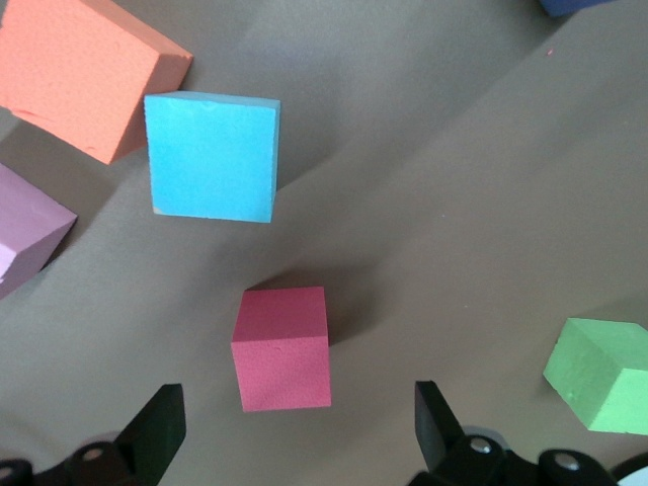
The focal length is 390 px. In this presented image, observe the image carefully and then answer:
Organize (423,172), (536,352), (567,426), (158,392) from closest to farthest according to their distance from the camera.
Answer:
1. (158,392)
2. (423,172)
3. (536,352)
4. (567,426)

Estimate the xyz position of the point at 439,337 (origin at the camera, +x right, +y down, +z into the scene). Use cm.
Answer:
(9.2, 7.5, 31.6)

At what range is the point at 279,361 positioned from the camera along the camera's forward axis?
0.811 feet

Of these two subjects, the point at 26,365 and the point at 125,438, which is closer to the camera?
the point at 125,438

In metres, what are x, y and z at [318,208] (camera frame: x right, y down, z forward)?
(-0.005, -0.025, 0.267)

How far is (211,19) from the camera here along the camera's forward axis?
0.715ft

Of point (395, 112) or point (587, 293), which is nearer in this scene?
point (395, 112)

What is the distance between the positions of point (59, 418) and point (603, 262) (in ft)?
1.518

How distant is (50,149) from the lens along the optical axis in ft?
0.802

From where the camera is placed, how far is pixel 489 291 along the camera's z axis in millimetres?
299

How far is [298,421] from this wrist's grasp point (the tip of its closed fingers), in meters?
0.211

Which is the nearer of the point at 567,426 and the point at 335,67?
the point at 335,67

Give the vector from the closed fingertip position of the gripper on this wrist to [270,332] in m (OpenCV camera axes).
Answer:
(-0.024, -0.004, 0.084)

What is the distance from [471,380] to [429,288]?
10.4cm

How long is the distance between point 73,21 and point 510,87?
23.2cm

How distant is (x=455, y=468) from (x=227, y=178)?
158 mm

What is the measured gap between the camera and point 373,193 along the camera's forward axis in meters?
0.264

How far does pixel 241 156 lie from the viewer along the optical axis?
0.193 metres

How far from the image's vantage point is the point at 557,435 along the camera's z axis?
368mm

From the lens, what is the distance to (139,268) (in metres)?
0.281

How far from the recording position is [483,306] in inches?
11.99

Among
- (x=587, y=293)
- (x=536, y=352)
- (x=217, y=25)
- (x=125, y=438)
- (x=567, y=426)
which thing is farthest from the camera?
(x=567, y=426)

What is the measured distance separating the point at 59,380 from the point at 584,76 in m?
0.441

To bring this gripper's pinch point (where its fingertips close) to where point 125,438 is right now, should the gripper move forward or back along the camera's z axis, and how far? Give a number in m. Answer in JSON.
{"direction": "back", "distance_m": 0.050}

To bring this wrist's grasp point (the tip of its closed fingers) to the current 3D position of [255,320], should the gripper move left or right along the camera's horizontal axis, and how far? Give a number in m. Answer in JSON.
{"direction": "left", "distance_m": 0.036}

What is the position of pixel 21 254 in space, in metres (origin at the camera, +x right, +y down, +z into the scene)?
(-0.172, 0.006, 0.219)

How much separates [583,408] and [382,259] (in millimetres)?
186
